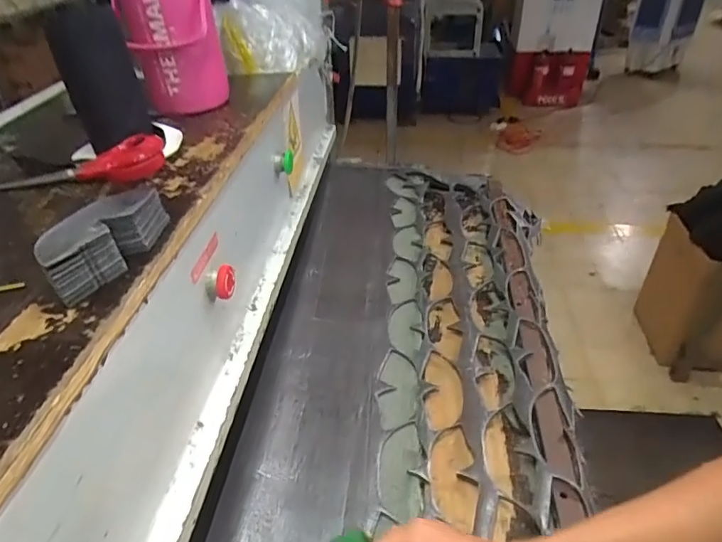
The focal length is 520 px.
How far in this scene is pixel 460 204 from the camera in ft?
3.788

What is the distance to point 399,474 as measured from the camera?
0.631 metres

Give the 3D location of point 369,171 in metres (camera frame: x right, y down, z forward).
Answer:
(0.022, -0.249, 1.290)

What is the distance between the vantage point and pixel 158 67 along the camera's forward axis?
0.762 metres

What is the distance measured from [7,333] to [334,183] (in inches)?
34.73

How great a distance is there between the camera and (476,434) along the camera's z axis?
668mm

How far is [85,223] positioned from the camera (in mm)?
440

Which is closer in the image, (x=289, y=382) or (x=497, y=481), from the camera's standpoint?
(x=497, y=481)

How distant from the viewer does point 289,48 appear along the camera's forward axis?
108.8cm

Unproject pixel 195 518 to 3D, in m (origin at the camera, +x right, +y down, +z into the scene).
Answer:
(-0.163, 0.245, 0.511)

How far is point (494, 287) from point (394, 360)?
24.7cm

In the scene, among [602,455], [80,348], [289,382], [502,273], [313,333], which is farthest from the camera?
[602,455]

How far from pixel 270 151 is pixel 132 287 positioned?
0.458 meters

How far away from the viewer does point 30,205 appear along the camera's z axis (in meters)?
0.573

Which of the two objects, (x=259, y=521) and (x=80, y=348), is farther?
(x=259, y=521)

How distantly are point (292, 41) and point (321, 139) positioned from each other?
25.1 cm

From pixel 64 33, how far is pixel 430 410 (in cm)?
64.4

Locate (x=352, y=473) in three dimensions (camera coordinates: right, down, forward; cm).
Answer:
(-1.0, 24.6, 63.0)

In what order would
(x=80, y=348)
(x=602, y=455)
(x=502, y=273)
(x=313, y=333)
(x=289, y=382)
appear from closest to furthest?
(x=80, y=348) < (x=289, y=382) < (x=313, y=333) < (x=502, y=273) < (x=602, y=455)

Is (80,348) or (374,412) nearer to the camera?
(80,348)

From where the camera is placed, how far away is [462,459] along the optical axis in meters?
0.652

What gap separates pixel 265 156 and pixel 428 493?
0.548 metres

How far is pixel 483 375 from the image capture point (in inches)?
29.53
